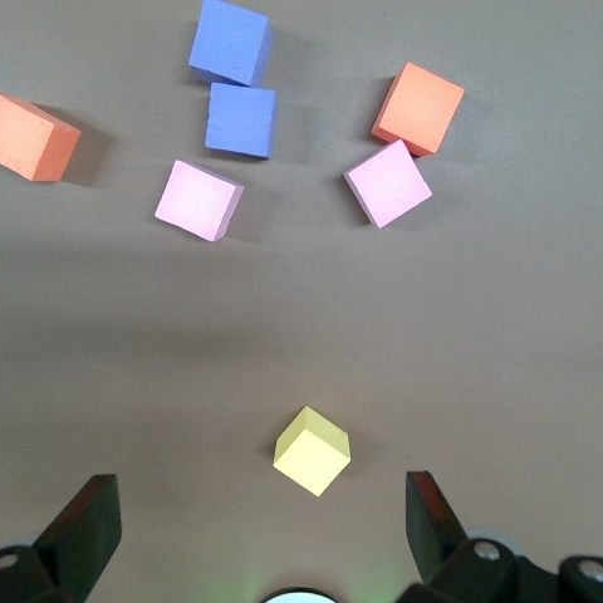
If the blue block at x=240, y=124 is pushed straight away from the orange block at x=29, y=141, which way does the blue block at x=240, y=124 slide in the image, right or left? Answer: right
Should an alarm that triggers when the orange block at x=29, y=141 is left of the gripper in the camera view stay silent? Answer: no
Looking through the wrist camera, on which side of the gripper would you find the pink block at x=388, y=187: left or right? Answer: right
